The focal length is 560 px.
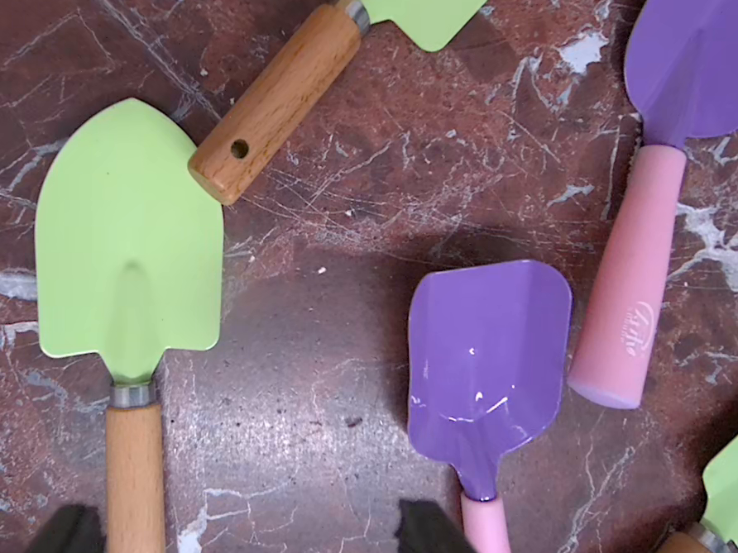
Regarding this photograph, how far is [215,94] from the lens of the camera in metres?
0.212

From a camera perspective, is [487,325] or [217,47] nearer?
[217,47]

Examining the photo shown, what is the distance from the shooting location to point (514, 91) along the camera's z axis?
0.251m

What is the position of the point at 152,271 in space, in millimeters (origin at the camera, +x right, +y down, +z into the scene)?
(-89, -2, 216)

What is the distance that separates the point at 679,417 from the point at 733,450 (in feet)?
0.080

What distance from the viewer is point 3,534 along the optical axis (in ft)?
0.726

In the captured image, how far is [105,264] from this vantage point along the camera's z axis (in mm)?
208

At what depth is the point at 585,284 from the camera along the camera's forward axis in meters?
0.280

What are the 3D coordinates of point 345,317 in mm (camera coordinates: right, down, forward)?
(-12, 16, 249)

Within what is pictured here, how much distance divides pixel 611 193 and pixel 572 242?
26 millimetres

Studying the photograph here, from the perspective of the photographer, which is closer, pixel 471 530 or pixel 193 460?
pixel 193 460

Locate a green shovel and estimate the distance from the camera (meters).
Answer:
[130, 257], 0.212 meters

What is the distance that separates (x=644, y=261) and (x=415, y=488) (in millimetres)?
133

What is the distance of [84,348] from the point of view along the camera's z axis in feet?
0.683

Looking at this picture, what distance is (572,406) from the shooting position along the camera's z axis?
0.291m

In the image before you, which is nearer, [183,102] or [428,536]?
[428,536]

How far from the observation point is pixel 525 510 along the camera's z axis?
0.969ft

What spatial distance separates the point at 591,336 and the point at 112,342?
0.193 m
